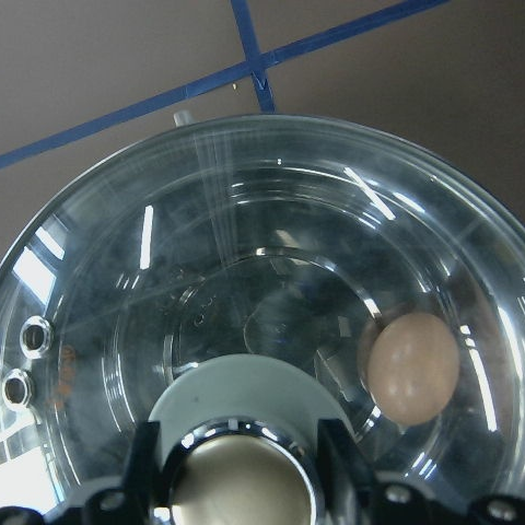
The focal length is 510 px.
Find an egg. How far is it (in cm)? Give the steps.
Position in the image: (412, 369)
Opposite edges: (412, 313), (412, 424)
Apparent span = 424 - 313 = 111 px
Physical span ~ 5.8 cm
Distance = focal length * physical span / apparent span = 510 * 5.8 / 111 = 26.6 cm
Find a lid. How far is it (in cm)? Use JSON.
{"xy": [237, 213], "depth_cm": 26.1}
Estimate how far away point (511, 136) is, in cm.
30.9
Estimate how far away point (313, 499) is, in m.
0.14
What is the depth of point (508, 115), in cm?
30.9
